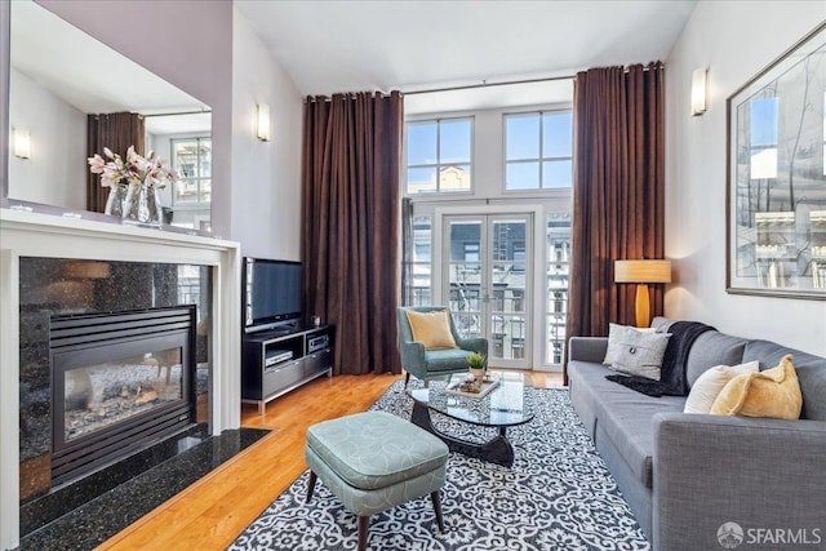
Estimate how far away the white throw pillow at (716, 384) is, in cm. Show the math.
Edge pixels: (691, 413), (752, 361)
Physical span ~ 37.9 cm
Span in the image = sqrt((752 - 691)**2 + (413 - 361)**2) = 80 px
Focal length ~ 390 px
Distance = focal length * physical span / span in the image = 390 * 37.9 / 80 = 184.8 cm
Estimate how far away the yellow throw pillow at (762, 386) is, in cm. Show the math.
Edge pixels: (711, 407), (802, 407)
Physical span ~ 36.4 cm
Span in the image = 802 - 711 = 91 px
Distance = focal length * physical span / span in the image = 390 * 36.4 / 91 = 156.0 cm
